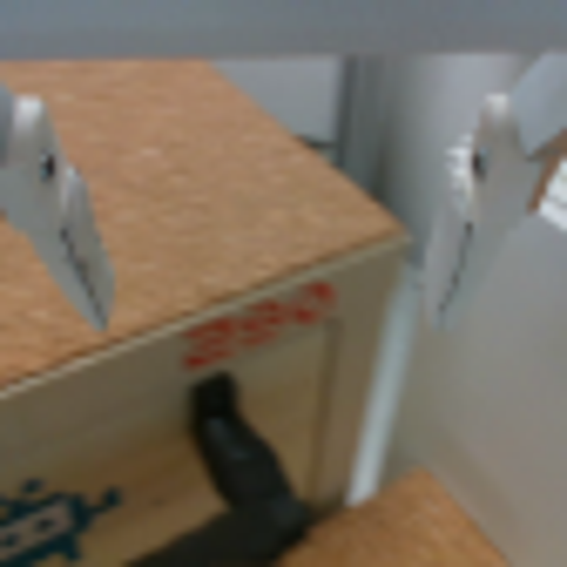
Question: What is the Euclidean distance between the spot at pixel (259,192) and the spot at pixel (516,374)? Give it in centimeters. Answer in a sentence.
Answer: The vector from the spot at pixel (259,192) to the spot at pixel (516,374) has a length of 18.1 centimeters.

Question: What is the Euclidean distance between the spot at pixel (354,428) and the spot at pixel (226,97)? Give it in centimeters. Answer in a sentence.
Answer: The vector from the spot at pixel (354,428) to the spot at pixel (226,97) has a length of 21.9 centimeters.

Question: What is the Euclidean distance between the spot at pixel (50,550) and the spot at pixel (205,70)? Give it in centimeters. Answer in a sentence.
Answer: The vector from the spot at pixel (50,550) to the spot at pixel (205,70) has a length of 29.2 centimeters.

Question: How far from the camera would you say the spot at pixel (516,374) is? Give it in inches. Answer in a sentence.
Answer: From the lens, the spot at pixel (516,374) is about 16.1 inches away.

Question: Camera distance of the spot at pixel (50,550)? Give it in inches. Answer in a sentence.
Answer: The spot at pixel (50,550) lies at roughly 13.4 inches from the camera.

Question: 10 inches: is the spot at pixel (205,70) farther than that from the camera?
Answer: Yep

